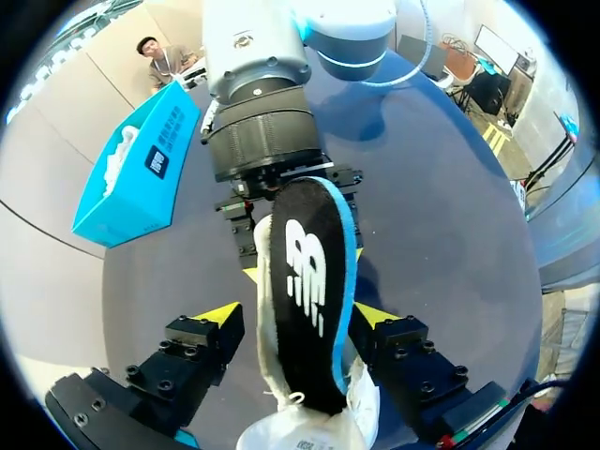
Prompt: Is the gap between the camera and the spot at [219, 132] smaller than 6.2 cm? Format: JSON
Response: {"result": false}

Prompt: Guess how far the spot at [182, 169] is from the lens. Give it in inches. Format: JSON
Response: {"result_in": 14.5}

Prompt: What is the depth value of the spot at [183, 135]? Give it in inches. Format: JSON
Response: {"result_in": 14.7}

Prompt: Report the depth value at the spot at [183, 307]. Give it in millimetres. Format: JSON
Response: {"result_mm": 253}

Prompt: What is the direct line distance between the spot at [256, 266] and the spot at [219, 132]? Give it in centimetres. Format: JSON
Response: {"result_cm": 12.4}

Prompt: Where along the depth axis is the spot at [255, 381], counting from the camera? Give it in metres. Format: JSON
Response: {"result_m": 0.196}

